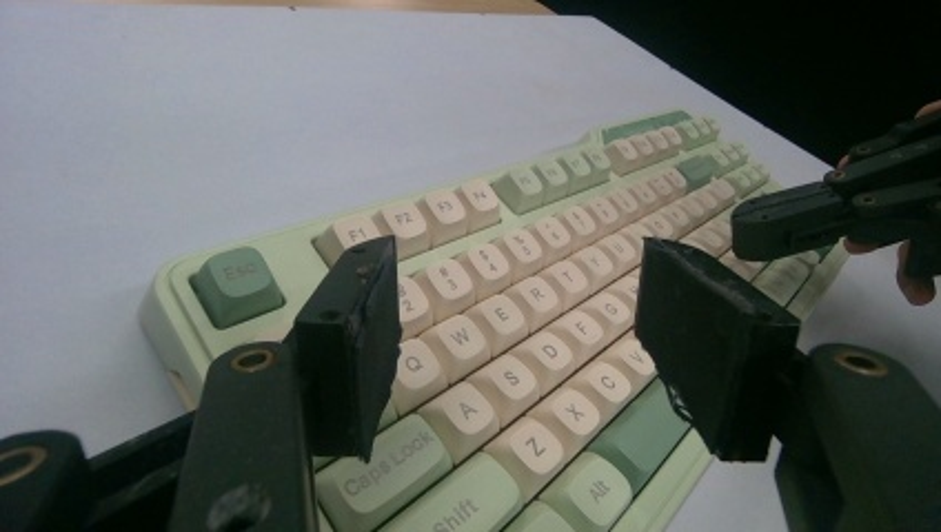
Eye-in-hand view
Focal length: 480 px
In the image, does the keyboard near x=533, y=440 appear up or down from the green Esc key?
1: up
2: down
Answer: 2
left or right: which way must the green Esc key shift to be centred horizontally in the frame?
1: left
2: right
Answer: 2
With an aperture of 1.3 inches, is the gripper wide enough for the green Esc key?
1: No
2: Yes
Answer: 2
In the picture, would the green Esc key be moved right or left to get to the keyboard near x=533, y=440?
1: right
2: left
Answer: 1
